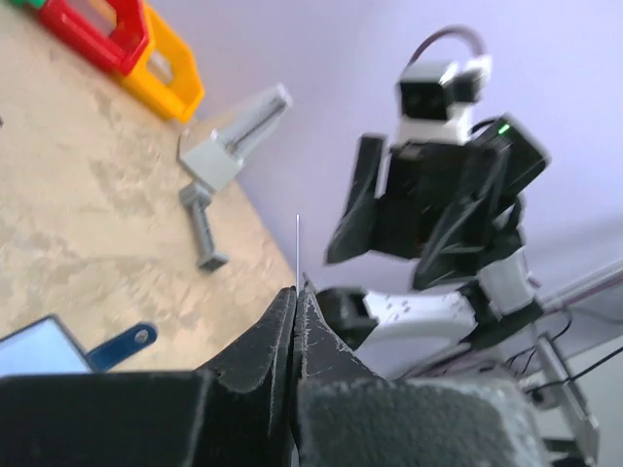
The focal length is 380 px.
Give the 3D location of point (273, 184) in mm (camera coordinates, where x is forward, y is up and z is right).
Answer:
(808, 111, -95)

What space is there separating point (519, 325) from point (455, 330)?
96 mm

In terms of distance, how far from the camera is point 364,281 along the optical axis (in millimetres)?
826

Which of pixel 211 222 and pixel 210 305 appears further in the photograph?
pixel 211 222

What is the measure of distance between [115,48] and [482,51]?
601 mm

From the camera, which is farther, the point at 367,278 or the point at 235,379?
the point at 367,278

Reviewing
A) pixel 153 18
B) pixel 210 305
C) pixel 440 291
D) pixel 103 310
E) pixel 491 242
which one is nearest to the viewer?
pixel 103 310

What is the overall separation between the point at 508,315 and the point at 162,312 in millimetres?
484

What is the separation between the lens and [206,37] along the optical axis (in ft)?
2.54

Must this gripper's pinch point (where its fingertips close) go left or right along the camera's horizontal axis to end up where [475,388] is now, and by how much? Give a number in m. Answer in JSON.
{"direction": "right", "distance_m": 0.022}

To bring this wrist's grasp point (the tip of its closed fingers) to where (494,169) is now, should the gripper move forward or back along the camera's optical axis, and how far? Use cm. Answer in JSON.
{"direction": "forward", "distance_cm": 11.9}

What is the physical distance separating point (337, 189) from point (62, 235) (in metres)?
0.53

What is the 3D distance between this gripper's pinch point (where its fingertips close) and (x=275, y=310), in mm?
31

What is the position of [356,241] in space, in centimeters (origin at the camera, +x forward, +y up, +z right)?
(29.9, -0.4, 3.1)

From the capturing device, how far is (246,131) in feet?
2.08

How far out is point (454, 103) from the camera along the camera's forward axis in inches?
11.79

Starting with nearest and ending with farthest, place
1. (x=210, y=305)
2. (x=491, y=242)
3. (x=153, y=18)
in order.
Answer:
(x=491, y=242)
(x=210, y=305)
(x=153, y=18)

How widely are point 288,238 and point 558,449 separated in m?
1.20

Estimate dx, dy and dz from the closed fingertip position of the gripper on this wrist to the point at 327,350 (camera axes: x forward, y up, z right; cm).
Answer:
(-6.1, -0.2, 1.0)

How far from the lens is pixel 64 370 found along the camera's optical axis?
0.875ft

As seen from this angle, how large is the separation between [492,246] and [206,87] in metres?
0.66

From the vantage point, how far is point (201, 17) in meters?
0.77

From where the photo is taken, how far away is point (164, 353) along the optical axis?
376 millimetres

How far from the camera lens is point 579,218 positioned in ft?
2.38

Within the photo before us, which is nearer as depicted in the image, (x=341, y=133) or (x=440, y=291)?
(x=440, y=291)

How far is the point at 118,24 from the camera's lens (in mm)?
606

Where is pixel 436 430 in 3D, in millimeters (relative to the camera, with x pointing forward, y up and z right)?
(30, -16, 10)
